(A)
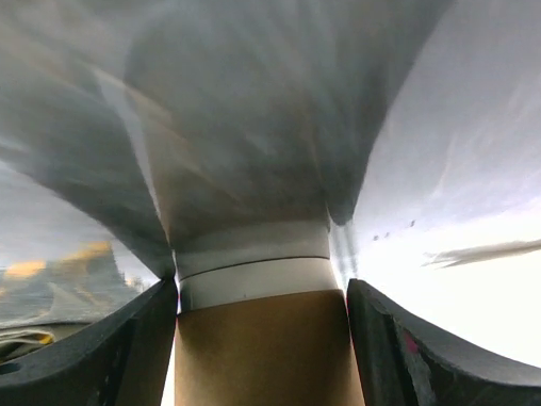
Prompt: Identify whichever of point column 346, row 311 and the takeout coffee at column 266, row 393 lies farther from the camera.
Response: Point column 346, row 311.

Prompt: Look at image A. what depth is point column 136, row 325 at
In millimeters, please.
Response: 100mm.

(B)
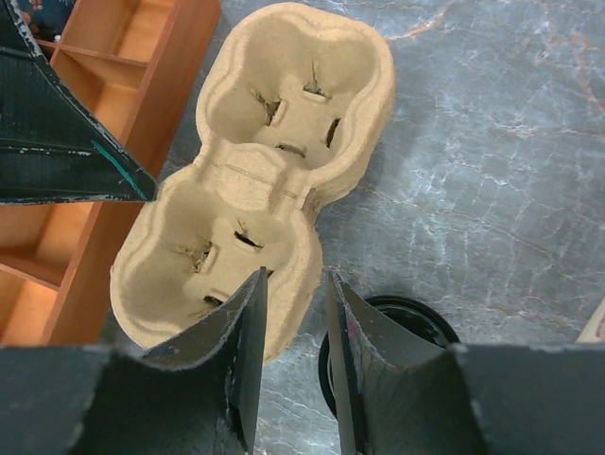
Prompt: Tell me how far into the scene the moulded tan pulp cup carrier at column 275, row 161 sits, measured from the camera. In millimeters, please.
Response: 206mm.

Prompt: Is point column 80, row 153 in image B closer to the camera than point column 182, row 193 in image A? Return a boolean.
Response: False

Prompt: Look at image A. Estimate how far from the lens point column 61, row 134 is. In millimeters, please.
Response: 76mm.

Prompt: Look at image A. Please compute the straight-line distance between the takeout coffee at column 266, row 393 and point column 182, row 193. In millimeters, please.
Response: 60mm.

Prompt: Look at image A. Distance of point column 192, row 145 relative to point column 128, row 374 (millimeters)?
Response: 54mm.

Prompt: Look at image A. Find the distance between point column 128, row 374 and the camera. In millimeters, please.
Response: 93mm.

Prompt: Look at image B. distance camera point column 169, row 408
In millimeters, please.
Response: 49mm.

